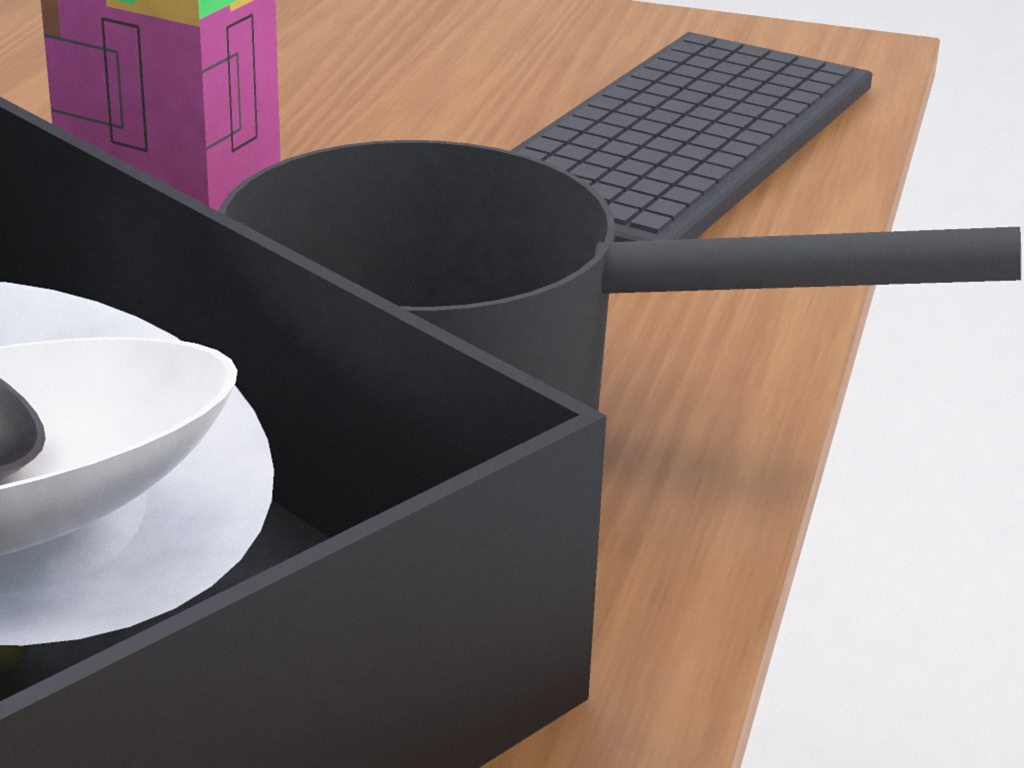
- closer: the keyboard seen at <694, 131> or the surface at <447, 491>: surface at <447, 491>
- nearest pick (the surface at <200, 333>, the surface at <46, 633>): surface at <46, 633>
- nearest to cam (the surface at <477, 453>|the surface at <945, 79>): surface at <477, 453>
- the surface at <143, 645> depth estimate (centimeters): 53.5
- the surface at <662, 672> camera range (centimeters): 72.3
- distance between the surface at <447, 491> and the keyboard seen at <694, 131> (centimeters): 57.2
